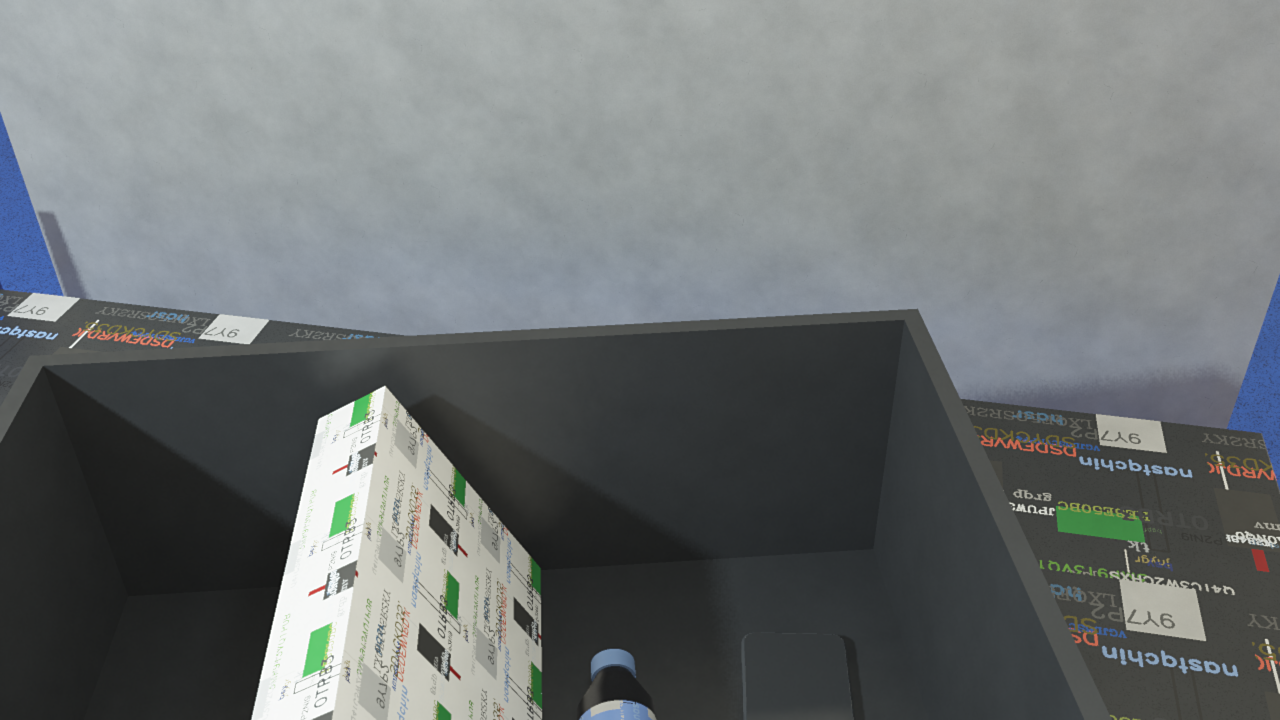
distance the surface at (1209,166) and the surface at (802,540)
A. 272 mm
B. 496 mm
C. 1654 mm
D. 906 mm
B.

If I drew a straight line from the surface at (938,251) to the surface at (688,675), how long would it be?
A. 763 mm
B. 514 mm
B.

Is the surface at (566,220) out past 830 mm from the camera?
A. Yes
B. No
A.

What's the z-distance of the surface at (938,251) from the camera?
A. 448 mm
B. 1167 mm
C. 723 mm
D. 1884 mm
B.

ok so the surface at (626,319) and the surface at (536,539), which one is further away from the camera in this shot
A. the surface at (536,539)
B. the surface at (626,319)
B.

Find the distance between the surface at (1209,166) and the camera.
A. 1064 mm
B. 2205 mm
C. 9469 mm
D. 4569 mm
A.

From this vantage point, how far off is the surface at (802,540)?
A. 263 mm
B. 618 mm
C. 948 mm
D. 403 mm
C.

Please estimate how far the surface at (566,220) lies from the surface at (626,319).
A. 276 mm
B. 596 mm
C. 128 mm
D. 1286 mm
C.

